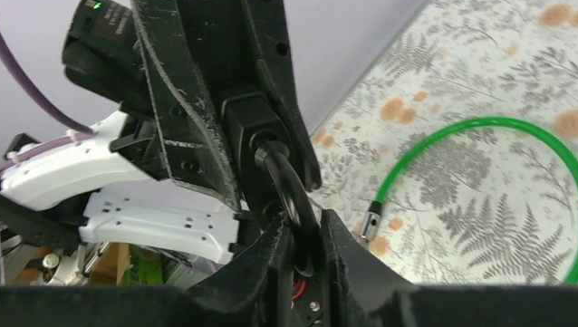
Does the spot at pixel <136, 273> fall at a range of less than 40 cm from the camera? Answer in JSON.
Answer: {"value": false}
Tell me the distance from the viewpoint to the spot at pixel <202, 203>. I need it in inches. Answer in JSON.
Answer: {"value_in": 34.4}
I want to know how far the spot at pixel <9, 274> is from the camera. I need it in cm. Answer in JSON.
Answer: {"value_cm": 66.6}
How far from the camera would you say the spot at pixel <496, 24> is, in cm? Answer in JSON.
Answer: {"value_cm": 58.7}
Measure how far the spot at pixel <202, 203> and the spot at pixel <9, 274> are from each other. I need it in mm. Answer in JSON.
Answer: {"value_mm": 357}
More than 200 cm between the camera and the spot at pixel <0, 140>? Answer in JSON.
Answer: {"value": false}
